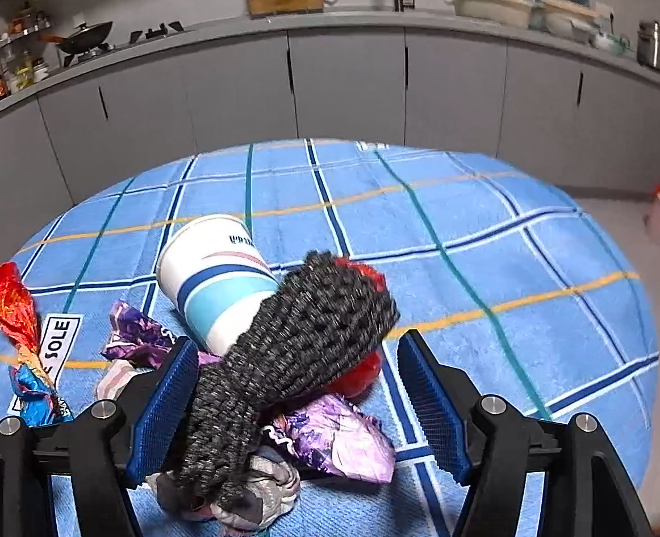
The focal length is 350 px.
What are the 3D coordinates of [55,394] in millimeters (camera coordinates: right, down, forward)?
(-166, 82, 157)

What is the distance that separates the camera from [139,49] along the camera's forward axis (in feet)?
3.315

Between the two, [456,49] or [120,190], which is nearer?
[120,190]

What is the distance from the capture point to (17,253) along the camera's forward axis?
0.915ft

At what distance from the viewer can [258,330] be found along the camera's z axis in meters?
0.131

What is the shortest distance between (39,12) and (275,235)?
2.324 meters

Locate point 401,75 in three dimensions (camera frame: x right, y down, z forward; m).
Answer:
(0.279, -0.704, 1.140)

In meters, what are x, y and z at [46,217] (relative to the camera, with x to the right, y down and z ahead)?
(-1.366, -0.233, 1.278)

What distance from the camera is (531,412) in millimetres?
158

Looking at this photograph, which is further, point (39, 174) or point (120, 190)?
point (39, 174)

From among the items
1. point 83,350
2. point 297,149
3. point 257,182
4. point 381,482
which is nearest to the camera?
point 381,482

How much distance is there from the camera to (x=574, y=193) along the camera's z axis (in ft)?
4.706

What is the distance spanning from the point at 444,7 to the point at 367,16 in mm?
733

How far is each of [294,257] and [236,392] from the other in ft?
0.559

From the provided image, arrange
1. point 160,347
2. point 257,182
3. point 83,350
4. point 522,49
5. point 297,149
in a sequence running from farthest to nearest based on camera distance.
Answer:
1. point 522,49
2. point 297,149
3. point 257,182
4. point 83,350
5. point 160,347

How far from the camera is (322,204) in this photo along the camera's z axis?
32.9cm

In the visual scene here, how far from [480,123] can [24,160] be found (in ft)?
6.582

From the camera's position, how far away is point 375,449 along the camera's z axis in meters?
0.123

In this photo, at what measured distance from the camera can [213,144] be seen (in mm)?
1322

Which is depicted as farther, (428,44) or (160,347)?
(428,44)

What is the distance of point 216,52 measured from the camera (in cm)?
106.8

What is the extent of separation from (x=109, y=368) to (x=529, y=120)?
1589mm

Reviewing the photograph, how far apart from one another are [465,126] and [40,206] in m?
1.950
